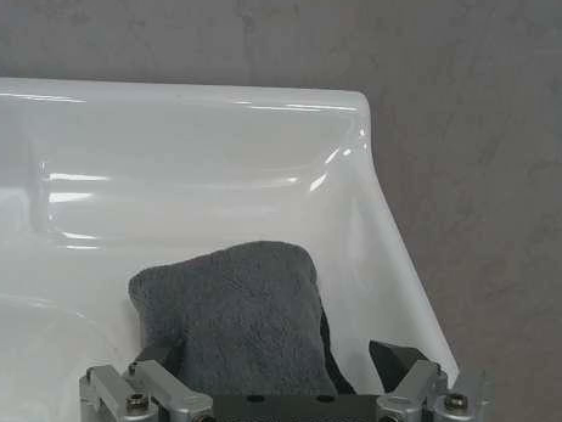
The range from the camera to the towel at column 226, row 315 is 20.6 cm.
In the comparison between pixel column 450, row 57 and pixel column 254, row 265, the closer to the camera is pixel column 254, row 265.
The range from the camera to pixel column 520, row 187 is 42.3 cm.
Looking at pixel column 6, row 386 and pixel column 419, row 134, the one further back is pixel column 419, row 134.
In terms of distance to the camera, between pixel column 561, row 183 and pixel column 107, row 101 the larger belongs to pixel column 561, row 183.
